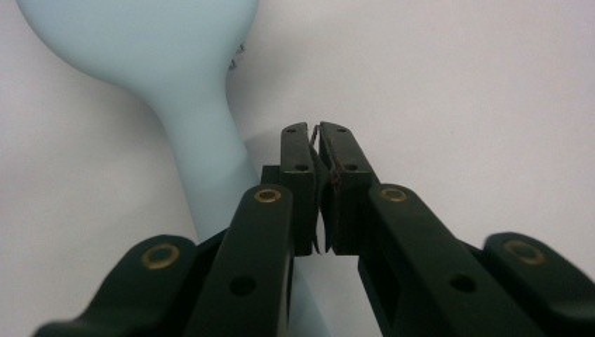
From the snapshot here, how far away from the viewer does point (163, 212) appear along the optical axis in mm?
114

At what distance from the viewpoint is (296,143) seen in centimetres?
9.5

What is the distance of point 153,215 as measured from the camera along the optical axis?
0.11m

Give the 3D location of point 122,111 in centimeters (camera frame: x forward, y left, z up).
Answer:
(11.9, 6.9, 2.2)

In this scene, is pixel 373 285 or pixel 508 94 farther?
pixel 508 94

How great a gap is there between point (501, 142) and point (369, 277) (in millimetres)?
95

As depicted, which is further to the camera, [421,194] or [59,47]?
[421,194]

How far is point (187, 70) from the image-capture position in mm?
94

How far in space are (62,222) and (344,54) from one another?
128mm

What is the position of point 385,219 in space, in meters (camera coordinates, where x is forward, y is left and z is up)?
(0.066, -0.019, -0.011)

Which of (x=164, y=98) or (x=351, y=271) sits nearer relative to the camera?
(x=164, y=98)

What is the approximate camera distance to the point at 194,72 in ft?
0.31

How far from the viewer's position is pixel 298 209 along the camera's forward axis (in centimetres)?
8.0

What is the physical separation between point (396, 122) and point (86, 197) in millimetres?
125

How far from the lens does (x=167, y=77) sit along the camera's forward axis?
0.09 m

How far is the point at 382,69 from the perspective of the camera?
13.0 centimetres
